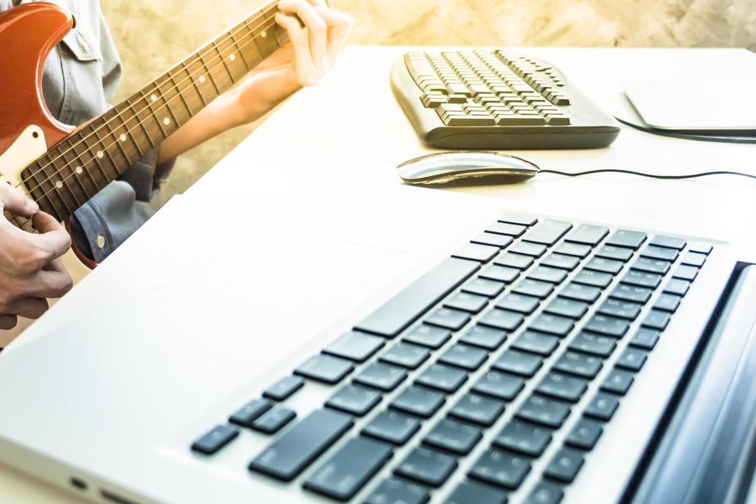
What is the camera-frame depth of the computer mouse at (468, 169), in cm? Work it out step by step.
Opposite edges: (397, 172), (536, 164)
Real size across the line of sight ~ 11.9 cm
Size in the image = sqrt((536 - 397)**2 + (172 - 164)**2) = 139 px
Focal length ~ 740 px
Depth = focal length * real size / size in the image = 740 * 11.9 / 139 = 63.4 cm
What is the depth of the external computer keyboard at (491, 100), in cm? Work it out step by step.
Opposite edges: (406, 117), (613, 117)
Real size across the line of sight ~ 21.3 cm
Size in the image = 613 - 406 = 207 px
Depth = focal length * real size / size in the image = 740 * 21.3 / 207 = 76.1 cm
